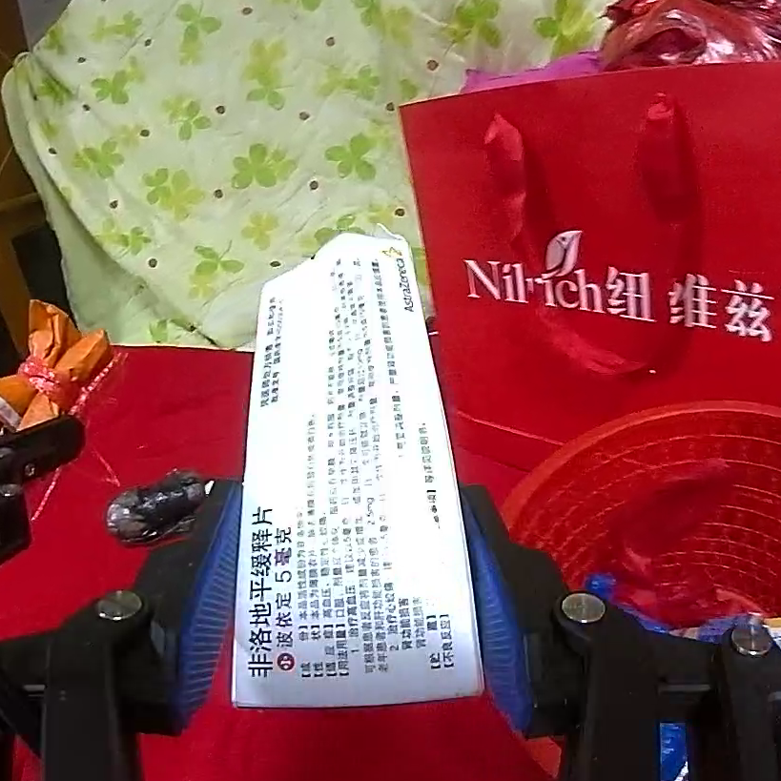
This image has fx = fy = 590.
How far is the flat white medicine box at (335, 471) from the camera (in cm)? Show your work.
Physical size ≈ 4.2 cm
Edges: (244, 476), (453, 465)
Size in pixels = √((453 − 244)² + (476 − 465)²) = 209 px
Distance = focal length × physical size / size in pixels = 590 × 4.2 / 209 = 11.9 cm
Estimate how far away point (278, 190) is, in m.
1.137
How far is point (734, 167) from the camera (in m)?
0.271
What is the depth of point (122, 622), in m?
0.073
